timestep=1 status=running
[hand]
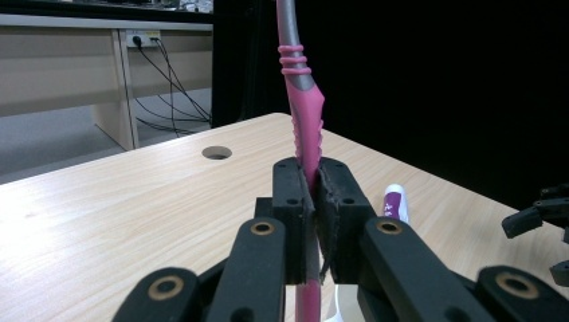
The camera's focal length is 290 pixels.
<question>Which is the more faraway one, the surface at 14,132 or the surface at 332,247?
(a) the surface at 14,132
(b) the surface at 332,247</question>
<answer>a</answer>
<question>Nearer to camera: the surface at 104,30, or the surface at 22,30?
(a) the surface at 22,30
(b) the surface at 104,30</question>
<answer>a</answer>
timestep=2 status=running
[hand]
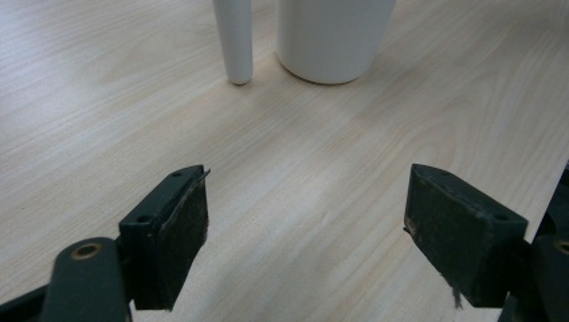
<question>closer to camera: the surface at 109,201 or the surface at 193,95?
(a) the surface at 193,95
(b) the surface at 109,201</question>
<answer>b</answer>
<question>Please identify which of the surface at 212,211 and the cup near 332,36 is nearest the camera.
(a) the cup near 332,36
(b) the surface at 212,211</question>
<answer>b</answer>
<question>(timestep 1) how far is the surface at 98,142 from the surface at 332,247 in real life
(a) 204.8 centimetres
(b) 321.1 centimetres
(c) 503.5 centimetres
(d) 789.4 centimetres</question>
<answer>a</answer>
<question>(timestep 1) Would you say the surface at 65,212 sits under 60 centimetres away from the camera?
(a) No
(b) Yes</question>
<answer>b</answer>
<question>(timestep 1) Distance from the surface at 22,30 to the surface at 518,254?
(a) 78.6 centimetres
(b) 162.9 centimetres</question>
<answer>b</answer>
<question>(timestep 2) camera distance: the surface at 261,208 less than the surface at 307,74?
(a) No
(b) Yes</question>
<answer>b</answer>
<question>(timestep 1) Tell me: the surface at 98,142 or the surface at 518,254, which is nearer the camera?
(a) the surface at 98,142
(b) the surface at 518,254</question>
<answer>b</answer>
